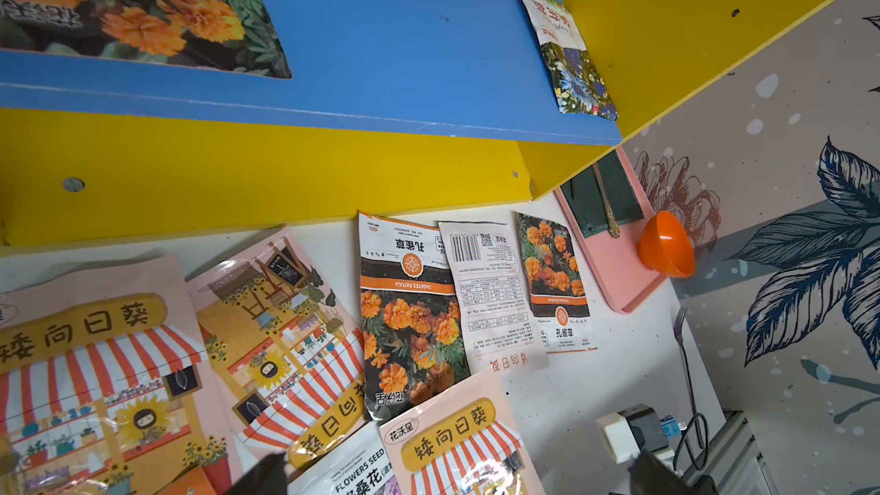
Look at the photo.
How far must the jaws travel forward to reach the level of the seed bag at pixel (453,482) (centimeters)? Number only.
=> 13.2
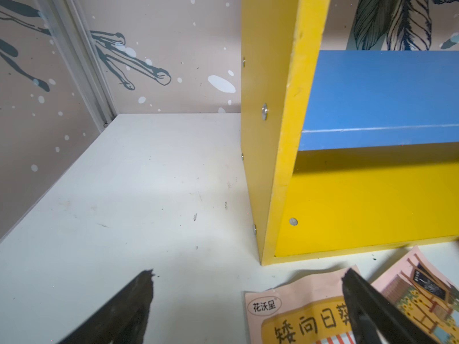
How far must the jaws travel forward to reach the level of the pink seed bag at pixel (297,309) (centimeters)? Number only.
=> 3.2
